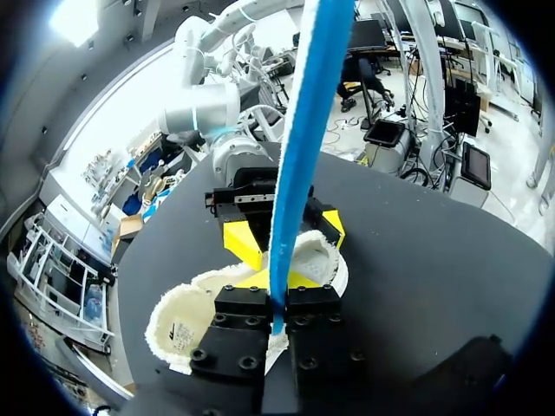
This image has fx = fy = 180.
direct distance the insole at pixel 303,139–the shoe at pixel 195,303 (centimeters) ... 14
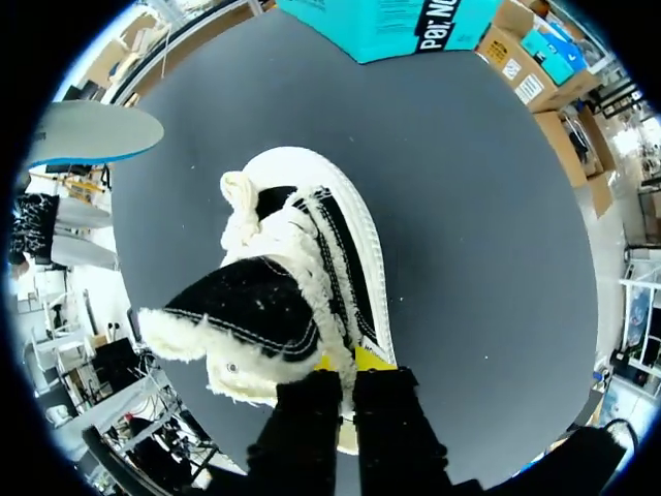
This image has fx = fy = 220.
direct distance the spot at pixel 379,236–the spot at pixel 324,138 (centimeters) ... 11
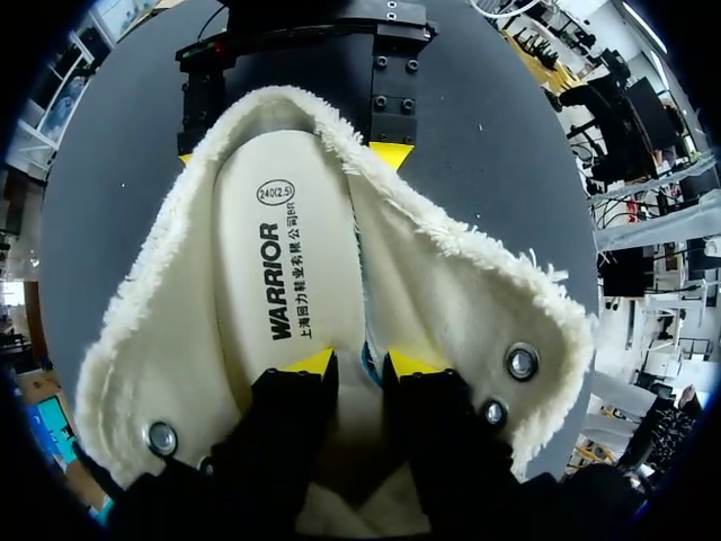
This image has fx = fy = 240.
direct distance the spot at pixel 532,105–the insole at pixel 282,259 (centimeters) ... 27
